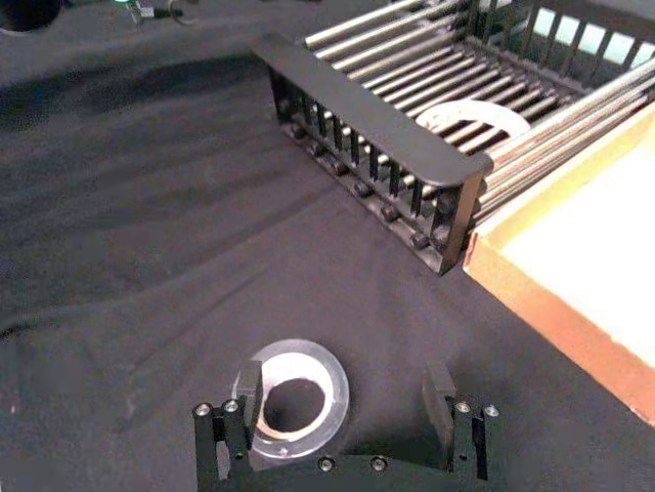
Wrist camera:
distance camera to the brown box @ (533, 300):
22 cm
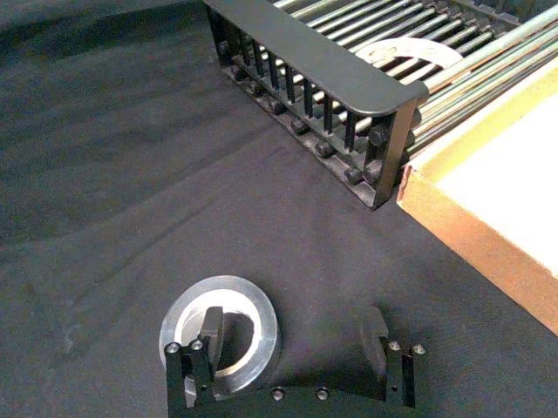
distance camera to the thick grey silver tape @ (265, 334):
16 cm
